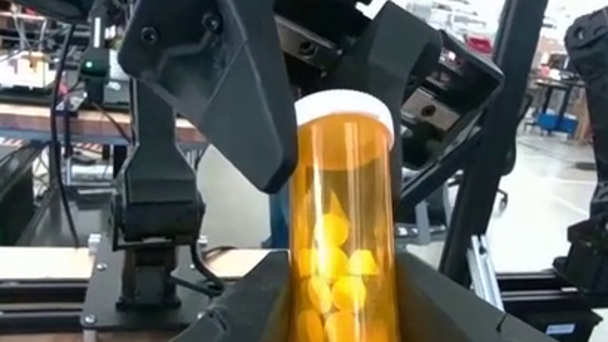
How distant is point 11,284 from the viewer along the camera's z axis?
49.3cm

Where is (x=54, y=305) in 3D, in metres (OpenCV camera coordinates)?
(-0.253, 0.137, 0.480)

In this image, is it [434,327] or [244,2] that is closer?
[434,327]

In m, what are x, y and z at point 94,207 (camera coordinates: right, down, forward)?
(-1.038, 0.182, 2.374)

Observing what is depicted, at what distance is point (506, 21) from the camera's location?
0.499 metres

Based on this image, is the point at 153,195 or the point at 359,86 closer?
the point at 359,86

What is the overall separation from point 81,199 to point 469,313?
254.6 cm

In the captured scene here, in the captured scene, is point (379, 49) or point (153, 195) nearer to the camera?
point (379, 49)

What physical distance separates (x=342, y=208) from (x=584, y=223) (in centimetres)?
68.6

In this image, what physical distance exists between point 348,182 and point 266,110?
2.9 centimetres

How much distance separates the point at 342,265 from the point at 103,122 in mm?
1392

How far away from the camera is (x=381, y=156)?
0.358 ft

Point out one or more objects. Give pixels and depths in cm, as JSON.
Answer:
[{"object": "orange bottle", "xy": [344, 243], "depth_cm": 9.8}]

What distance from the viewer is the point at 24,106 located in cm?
137.5

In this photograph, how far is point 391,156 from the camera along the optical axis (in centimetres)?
12.2

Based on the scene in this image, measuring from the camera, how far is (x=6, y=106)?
1353 millimetres

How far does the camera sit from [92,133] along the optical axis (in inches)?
53.44

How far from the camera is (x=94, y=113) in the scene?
1.399m
